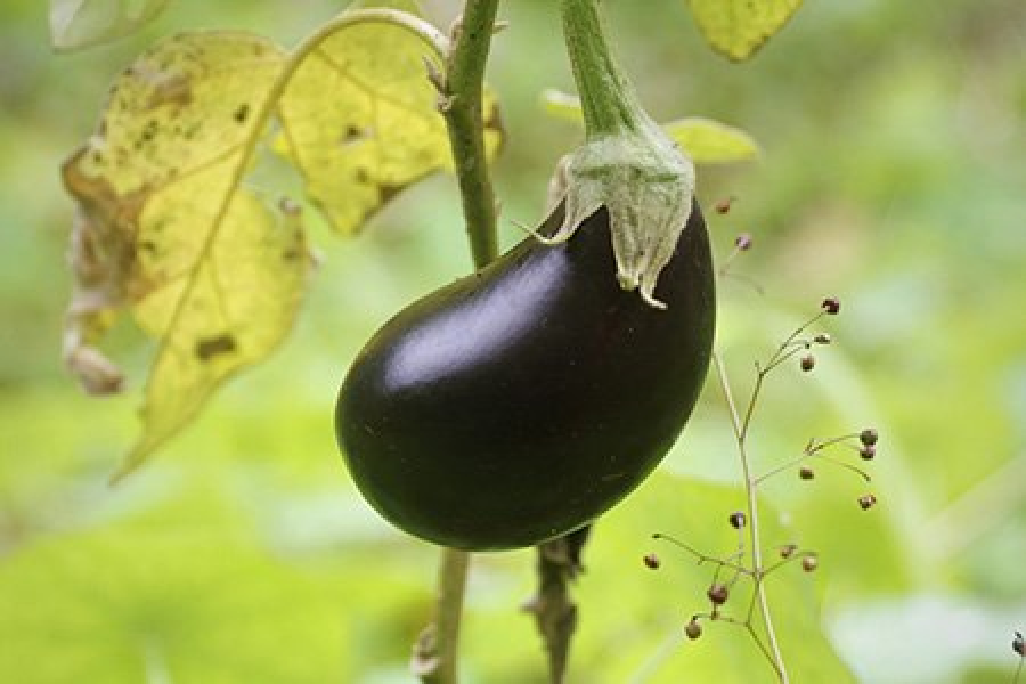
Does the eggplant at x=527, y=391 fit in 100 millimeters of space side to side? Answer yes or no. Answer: Yes.
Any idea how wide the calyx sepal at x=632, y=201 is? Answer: 41 millimeters.
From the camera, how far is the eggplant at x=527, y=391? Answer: 764 millimeters.
